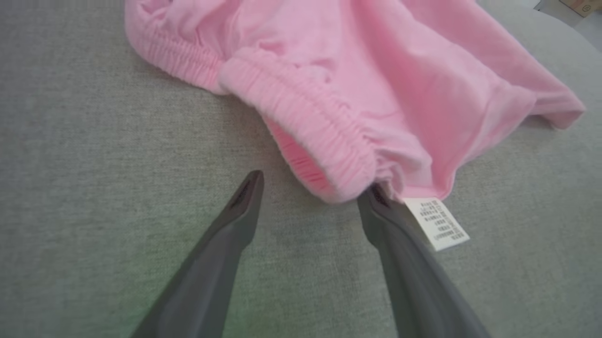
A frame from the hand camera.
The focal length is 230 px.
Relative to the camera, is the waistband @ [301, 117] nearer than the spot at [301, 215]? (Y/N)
Y.
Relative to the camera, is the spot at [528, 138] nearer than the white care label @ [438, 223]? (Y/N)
N.
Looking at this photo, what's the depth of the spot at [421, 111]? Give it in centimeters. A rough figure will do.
13 cm from the camera.
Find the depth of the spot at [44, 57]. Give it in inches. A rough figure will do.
Looks like 4 in.
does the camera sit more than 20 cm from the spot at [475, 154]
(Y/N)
N.
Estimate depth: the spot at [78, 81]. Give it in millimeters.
Maybe 112 mm.
